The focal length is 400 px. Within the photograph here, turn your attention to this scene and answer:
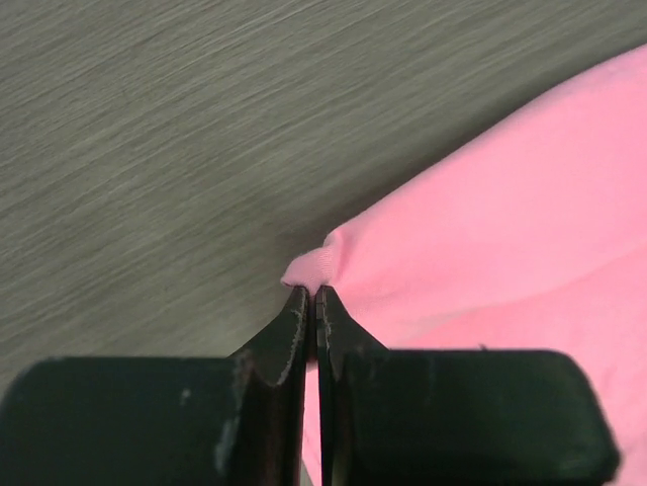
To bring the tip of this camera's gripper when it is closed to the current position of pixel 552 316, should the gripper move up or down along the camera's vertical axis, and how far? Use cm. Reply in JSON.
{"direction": "down", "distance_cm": 3.1}

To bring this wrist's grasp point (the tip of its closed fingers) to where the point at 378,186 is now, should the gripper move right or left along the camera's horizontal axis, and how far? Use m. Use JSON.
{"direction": "right", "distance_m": 0.039}

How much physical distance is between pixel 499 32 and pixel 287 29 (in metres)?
0.142

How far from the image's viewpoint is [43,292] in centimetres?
25.1

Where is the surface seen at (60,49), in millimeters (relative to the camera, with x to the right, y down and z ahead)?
(-169, -126, 252)

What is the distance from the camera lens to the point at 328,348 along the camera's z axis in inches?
3.49

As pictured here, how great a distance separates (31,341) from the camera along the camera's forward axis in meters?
0.250

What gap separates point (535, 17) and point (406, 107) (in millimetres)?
109

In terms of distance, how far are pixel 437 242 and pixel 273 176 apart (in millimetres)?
113

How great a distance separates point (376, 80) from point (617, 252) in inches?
7.97

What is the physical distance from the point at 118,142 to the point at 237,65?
9.1 cm

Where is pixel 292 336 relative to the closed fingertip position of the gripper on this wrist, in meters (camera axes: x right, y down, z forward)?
(-0.004, 0.004, -0.053)

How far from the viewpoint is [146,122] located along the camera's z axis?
254 millimetres

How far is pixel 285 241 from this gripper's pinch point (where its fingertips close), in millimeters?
112

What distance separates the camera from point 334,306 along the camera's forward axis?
0.122m

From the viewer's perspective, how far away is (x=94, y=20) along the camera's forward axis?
0.253 metres

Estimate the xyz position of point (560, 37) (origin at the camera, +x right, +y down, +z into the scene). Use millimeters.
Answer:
(160, -140, 266)

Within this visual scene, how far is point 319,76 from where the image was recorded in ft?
0.849

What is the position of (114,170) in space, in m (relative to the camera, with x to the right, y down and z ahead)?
(-0.135, -0.048, 0.253)

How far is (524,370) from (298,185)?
9.12 inches

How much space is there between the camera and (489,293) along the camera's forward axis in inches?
10.31

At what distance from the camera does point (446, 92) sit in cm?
26.3
